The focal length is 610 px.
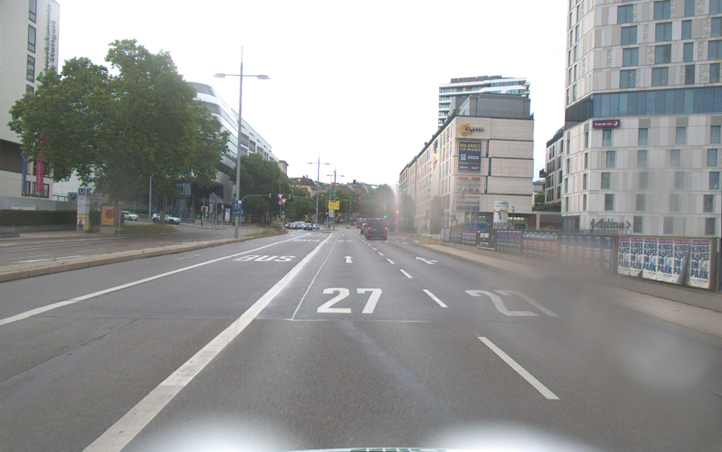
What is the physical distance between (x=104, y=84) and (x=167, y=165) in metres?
10.2

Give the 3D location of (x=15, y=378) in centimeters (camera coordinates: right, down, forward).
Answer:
(-337, 143, 583)

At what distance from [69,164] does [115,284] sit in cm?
4325

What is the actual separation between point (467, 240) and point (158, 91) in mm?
33864

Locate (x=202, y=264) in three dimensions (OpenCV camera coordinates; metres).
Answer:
(-5.67, 1.40, 20.93)

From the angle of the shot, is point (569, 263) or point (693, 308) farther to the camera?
point (569, 263)

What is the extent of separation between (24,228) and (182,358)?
5181 cm

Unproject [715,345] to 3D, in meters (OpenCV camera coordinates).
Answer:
(4.72, 1.58, 8.21)

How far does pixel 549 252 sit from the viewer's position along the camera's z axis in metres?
19.7

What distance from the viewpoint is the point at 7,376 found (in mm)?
6018

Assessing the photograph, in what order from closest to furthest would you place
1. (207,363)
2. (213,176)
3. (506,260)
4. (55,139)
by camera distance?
1. (207,363)
2. (506,260)
3. (55,139)
4. (213,176)

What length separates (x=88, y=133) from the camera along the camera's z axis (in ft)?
177

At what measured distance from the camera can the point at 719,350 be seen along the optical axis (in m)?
7.90

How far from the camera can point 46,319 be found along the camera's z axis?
945 centimetres

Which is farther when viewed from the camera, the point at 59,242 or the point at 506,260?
the point at 59,242

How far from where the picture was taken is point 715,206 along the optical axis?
79851 mm

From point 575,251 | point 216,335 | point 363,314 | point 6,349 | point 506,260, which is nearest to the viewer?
point 6,349

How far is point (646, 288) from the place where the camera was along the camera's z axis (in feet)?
43.8

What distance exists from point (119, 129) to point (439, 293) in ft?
156

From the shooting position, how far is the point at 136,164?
180 feet

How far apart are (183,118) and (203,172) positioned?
2048cm

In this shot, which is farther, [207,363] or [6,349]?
[6,349]

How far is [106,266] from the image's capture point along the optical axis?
19561 millimetres
